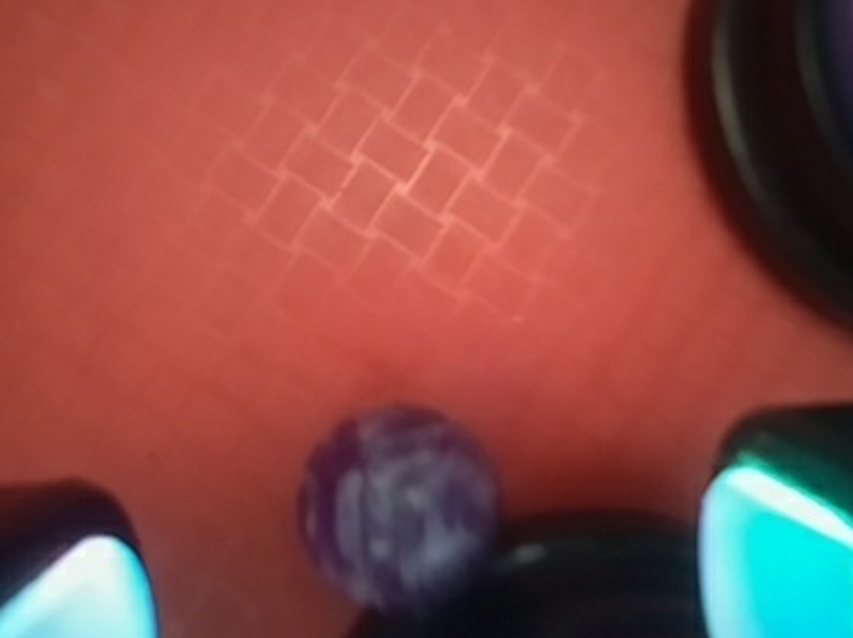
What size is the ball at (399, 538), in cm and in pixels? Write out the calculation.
Actual size ≈ 2.4 cm
Opposite edges: (399, 406), (399, 611)
Apparent size = 611 − 406 = 205 px
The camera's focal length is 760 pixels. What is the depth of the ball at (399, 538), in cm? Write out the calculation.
Depth = focal length × actual size ÷ apparent size = 760 × 2.4 ÷ 205 = 8.9 cm
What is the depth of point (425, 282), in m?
0.115
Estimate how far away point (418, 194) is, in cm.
11.6
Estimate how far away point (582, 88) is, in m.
0.120
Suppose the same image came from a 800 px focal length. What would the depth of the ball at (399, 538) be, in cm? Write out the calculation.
Depth = focal length × actual size ÷ apparent size = 800 × 2.4 ÷ 205 = 9.4 cm
